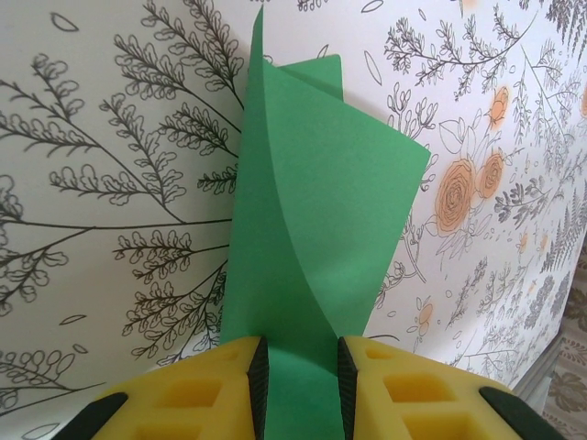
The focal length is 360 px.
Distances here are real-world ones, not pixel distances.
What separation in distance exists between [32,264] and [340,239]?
0.293ft

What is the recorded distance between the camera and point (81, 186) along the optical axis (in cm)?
7.4

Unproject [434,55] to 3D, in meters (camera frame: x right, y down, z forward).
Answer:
(0.055, -0.066, 0.141)

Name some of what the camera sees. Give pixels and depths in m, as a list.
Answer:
- folded green paper (322,230): 0.121 m

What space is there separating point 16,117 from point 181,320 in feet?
0.20

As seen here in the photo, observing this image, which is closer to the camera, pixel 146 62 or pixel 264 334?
pixel 146 62

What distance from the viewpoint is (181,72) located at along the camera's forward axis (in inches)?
3.19

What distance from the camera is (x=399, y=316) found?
0.18 m

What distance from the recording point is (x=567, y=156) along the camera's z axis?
11.67 inches

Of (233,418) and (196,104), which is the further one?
(196,104)

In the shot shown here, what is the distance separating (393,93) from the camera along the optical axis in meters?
0.13

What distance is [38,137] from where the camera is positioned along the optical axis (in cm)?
6.7

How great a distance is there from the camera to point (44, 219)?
7.1cm

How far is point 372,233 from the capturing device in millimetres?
141

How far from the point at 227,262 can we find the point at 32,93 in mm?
59

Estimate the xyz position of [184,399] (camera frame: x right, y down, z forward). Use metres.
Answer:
(-0.023, 0.036, 0.072)

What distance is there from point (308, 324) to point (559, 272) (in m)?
0.40

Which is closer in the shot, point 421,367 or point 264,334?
point 421,367
